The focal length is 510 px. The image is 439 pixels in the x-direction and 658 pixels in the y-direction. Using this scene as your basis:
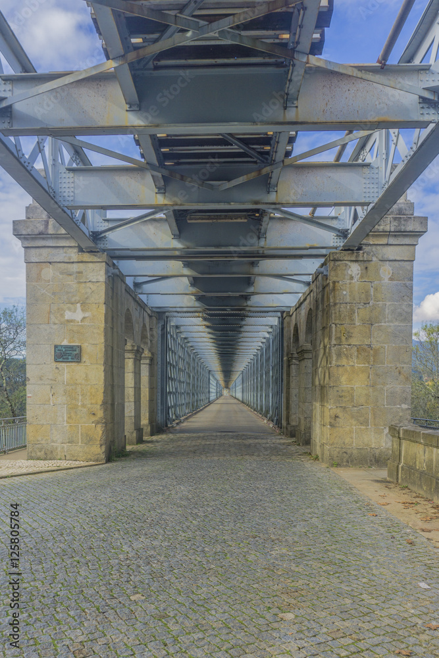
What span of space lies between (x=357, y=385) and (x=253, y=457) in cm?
341

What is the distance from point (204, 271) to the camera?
1472cm

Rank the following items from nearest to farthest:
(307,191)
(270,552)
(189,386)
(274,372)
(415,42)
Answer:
(270,552) → (415,42) → (307,191) → (274,372) → (189,386)

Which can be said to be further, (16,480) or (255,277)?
(255,277)

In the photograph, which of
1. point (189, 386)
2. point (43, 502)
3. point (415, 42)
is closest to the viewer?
point (415, 42)

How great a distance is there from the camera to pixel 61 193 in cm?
917

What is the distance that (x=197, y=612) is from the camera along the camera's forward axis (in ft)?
12.3

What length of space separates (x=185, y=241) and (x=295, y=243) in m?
2.61

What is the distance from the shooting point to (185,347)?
36625mm

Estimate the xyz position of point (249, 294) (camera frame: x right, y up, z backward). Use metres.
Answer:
(0.95, 1.11, -16.34)

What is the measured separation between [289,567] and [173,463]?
23.2ft

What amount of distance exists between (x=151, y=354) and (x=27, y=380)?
819cm

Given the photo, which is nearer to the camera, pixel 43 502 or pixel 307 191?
pixel 43 502

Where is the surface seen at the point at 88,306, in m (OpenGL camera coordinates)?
(-2.94, 0.51, -11.42)

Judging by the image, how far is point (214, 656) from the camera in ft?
10.3

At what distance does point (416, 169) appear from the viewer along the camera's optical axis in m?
7.09

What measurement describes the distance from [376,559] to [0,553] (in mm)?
3685

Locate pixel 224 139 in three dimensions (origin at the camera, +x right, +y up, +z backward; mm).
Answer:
(85, 3048, -8203)

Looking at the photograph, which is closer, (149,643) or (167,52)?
(149,643)

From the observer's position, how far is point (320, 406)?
1159 centimetres

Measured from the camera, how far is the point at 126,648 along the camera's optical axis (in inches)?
127

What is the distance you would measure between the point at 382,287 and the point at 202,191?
14.7ft

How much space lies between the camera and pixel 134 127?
21.5 feet
